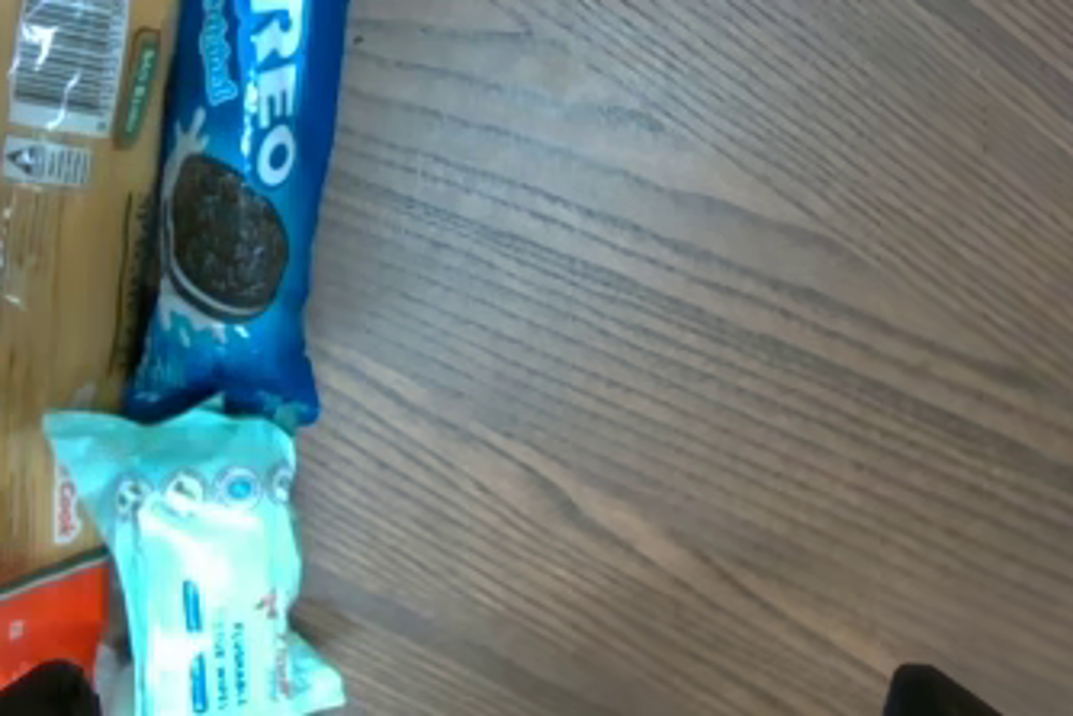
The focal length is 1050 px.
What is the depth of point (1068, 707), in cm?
44.1
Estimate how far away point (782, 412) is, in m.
0.384
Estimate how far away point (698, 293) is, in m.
0.367
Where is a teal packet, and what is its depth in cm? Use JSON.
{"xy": [181, 480], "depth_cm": 30.2}
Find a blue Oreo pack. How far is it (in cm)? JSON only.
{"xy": [245, 94], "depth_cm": 29.0}
